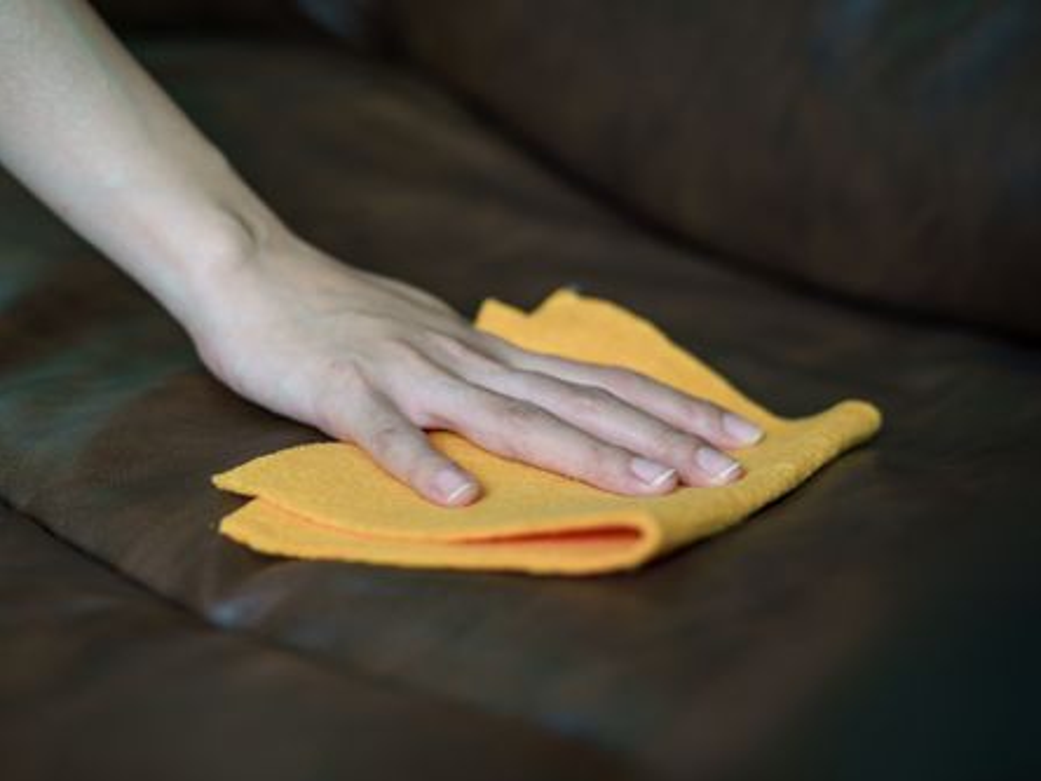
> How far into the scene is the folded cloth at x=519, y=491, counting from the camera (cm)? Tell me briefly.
It's about 72.7 centimeters away.
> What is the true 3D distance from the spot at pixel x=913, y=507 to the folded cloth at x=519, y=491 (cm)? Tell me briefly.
Close to 11.8 centimeters.
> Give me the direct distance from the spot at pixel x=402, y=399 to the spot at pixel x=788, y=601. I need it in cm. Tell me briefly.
The distance is about 16.9 centimeters.
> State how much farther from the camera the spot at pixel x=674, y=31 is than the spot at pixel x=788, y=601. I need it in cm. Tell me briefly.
The spot at pixel x=674, y=31 is farther by 37.2 centimeters.
